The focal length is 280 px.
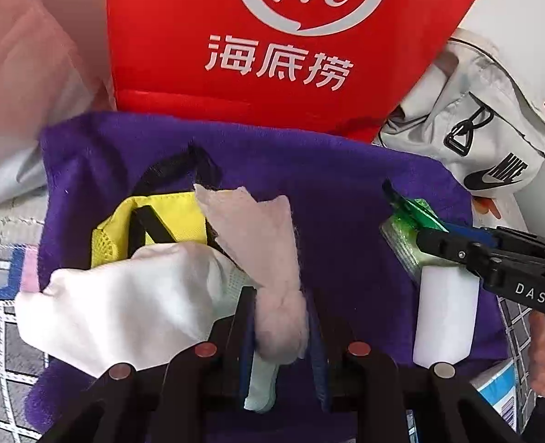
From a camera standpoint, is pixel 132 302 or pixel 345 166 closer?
pixel 132 302

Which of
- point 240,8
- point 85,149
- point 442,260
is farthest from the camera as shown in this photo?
point 442,260

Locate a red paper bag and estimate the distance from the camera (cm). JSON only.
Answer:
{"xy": [284, 6], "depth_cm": 12.3}

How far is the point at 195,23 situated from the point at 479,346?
31.6 cm

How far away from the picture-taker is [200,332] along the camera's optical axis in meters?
0.124

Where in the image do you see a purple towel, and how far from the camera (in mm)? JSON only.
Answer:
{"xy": [330, 190], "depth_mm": 232}

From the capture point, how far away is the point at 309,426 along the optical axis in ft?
0.420

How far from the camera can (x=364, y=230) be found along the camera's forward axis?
0.227 m

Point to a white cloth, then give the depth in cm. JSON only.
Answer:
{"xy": [123, 309], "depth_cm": 9.9}

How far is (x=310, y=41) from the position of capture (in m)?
0.147

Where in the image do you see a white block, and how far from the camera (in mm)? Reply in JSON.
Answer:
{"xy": [445, 319], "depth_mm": 165}

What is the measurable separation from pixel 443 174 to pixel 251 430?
0.279 m

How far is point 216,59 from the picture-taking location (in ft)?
0.501

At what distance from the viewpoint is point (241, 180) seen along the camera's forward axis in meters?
0.209

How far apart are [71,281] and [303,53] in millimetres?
176

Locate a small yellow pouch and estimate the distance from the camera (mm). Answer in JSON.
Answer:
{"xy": [155, 227], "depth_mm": 158}

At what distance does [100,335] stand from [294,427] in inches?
4.41

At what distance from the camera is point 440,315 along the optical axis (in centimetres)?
16.8

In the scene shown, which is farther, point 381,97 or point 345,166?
point 345,166

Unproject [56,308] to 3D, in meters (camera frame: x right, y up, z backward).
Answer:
(-0.087, -0.034, -0.085)

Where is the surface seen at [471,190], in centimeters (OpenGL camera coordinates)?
(25.4, 4.0, -29.4)

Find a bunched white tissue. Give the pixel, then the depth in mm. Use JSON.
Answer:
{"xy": [269, 263], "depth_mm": 121}

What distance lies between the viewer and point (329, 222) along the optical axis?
0.220 m
